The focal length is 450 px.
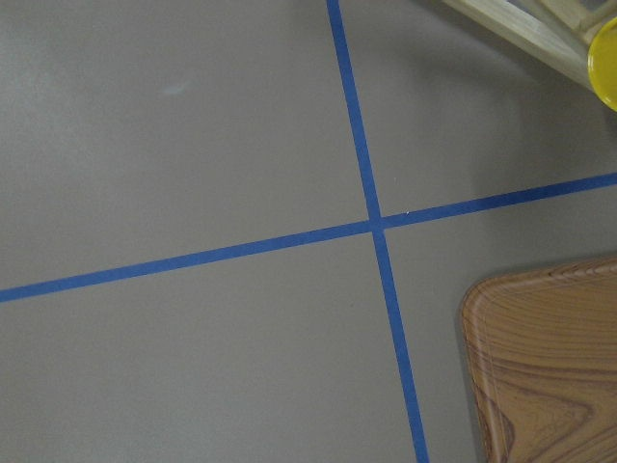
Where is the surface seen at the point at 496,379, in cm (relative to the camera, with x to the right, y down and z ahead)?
(14.7, 11.4, 35.0)

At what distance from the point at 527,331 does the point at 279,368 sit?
7.87 inches

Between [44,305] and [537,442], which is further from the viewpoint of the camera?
[44,305]

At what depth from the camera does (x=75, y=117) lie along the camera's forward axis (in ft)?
1.217

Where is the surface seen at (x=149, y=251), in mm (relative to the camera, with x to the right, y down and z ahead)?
(-131, 15, 370)

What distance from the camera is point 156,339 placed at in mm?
370

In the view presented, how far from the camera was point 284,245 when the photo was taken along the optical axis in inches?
14.51

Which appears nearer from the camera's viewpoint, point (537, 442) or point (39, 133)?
point (537, 442)

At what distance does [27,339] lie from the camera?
37.1 cm

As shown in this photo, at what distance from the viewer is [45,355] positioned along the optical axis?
0.371 metres

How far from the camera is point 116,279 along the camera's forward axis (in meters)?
0.370

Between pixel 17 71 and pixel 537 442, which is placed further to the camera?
pixel 17 71

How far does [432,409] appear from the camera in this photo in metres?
0.367

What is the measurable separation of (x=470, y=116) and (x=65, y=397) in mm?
409

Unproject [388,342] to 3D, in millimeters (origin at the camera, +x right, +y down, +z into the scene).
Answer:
(66, 90, 367)

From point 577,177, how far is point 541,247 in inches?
2.57

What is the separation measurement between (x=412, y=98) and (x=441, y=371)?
0.225 meters

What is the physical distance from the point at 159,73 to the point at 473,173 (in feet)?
0.892

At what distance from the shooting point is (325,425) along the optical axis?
1.207ft

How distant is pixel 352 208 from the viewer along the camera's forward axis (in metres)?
0.368

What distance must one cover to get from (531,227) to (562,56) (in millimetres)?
136
